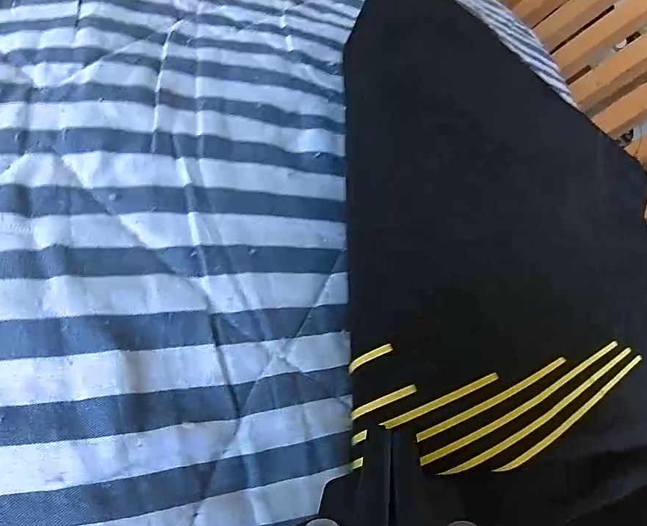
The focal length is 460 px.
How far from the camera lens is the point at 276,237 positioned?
0.377 feet

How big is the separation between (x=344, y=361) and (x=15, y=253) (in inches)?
3.22

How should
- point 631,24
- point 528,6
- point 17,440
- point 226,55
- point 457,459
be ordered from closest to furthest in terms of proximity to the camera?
point 17,440 < point 457,459 < point 226,55 < point 631,24 < point 528,6

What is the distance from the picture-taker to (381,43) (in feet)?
0.566

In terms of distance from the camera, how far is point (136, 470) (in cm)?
7.6

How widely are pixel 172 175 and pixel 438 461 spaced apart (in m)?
0.101

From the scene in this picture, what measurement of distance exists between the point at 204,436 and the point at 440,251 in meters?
0.090

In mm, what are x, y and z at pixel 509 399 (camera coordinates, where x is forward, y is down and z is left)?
(128, 42, -58)

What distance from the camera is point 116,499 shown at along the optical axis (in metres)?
0.071

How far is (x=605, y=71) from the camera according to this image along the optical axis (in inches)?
15.14

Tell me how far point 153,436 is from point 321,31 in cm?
15.6

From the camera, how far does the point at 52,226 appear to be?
0.087 meters

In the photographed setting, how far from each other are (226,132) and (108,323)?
62 mm

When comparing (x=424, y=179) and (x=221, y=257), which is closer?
(x=221, y=257)

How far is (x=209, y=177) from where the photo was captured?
113 mm

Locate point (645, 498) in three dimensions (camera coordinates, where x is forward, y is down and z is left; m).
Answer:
(0.138, 0.098, -0.136)

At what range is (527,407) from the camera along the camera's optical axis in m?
0.130

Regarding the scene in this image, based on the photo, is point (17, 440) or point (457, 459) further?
point (457, 459)

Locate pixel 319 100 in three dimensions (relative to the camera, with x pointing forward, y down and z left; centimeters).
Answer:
(14.7, -5.5, 0.3)

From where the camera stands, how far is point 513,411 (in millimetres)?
127

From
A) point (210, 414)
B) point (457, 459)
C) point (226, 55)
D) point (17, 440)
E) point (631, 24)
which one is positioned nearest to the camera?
point (17, 440)

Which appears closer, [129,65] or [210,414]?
[210,414]
